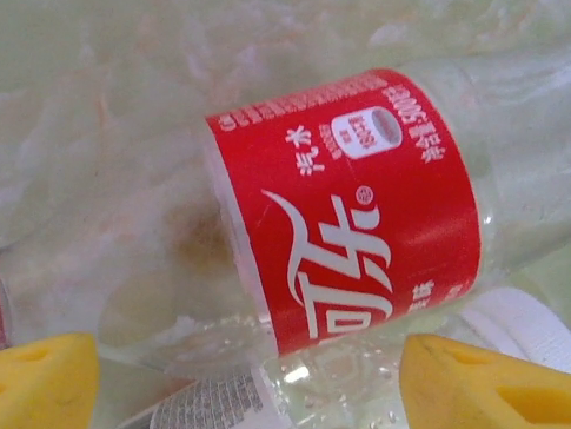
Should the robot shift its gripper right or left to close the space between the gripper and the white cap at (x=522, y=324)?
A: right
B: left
A
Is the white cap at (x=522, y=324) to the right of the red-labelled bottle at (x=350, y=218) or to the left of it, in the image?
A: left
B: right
B
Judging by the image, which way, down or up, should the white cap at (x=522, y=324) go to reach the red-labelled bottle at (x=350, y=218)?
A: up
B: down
A
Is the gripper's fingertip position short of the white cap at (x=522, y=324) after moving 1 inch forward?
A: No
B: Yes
A
